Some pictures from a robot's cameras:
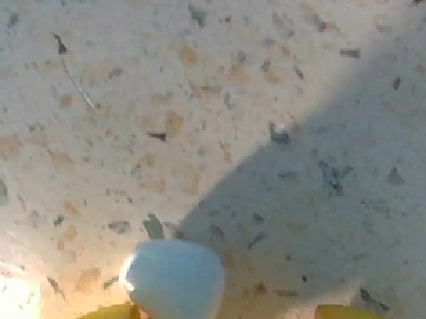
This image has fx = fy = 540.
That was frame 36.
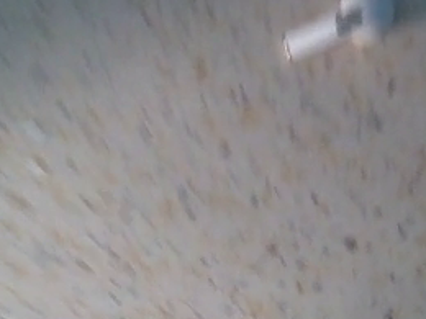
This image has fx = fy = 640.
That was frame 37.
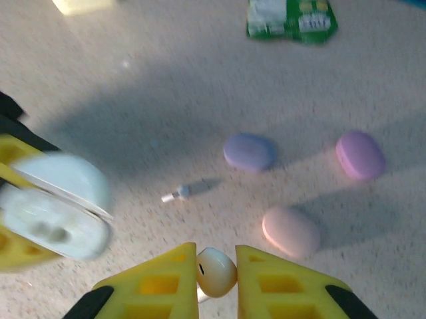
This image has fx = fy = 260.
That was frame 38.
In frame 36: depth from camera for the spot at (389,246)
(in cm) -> about 9.4cm
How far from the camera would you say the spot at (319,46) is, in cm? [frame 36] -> about 8.8cm
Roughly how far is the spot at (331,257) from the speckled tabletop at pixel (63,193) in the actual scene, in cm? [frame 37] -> about 8.1cm
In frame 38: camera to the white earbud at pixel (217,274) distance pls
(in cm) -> about 8.6cm
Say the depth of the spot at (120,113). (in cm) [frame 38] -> about 36.0cm
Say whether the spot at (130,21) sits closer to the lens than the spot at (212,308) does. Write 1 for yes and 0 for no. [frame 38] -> 0
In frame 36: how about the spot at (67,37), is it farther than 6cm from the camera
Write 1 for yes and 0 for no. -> 1
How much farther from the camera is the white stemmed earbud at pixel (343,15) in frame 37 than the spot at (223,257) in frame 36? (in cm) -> 9.1cm
